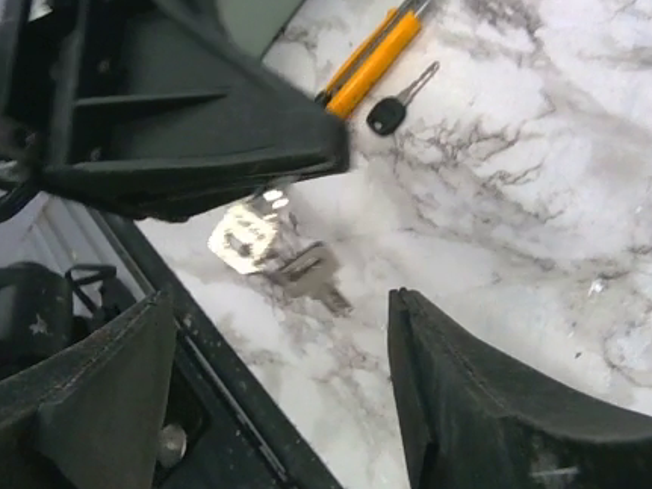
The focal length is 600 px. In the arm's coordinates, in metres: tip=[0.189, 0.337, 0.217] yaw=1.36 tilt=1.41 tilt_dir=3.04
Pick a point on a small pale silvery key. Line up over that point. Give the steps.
Small pale silvery key: pixel (310, 270)
Spot straight below the gripper: (540, 424)
Error right in the picture ≈ -0.134 m
Error up in the picture ≈ 0.121 m
Picture right, in the arm's axes = (cos(yaw), sin(yaw)) = (cos(1.36), sin(1.36)) = (0.209, 0.978)
Picture up, in the arm's axes = (-sin(yaw), cos(yaw)) = (-0.978, 0.209)
Move = error right × picture right + error up × picture up = -0.134 × (0.209, 0.978) + 0.121 × (-0.978, 0.209) = (-0.146, -0.106) m
Target = tip + move = (0.189, 0.337) + (-0.146, -0.106) = (0.043, 0.231) m
Distance to move = √((-0.146)² + (-0.106)²) = 0.180 m
Lined up already (within 0.02 m)? 0.180 ≥ 0.02, so no
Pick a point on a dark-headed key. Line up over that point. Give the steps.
Dark-headed key: pixel (394, 108)
Spot straight below the gripper: (540, 424)
Error right in the picture ≈ -0.053 m
Error up in the picture ≈ 0.218 m
Picture right, in the arm's axes = (cos(yaw), sin(yaw)) = (cos(1.36), sin(1.36)) = (0.209, 0.978)
Picture up, in the arm's axes = (-sin(yaw), cos(yaw)) = (-0.978, 0.209)
Move = error right × picture right + error up × picture up = -0.053 × (0.209, 0.978) + 0.218 × (-0.978, 0.209) = (-0.224, -0.006) m
Target = tip + move = (0.189, 0.337) + (-0.224, -0.006) = (-0.035, 0.331) m
Distance to move = √((-0.224)² + (-0.006)²) = 0.224 m
Lined up already (within 0.02 m)? 0.224 ≥ 0.02, so no
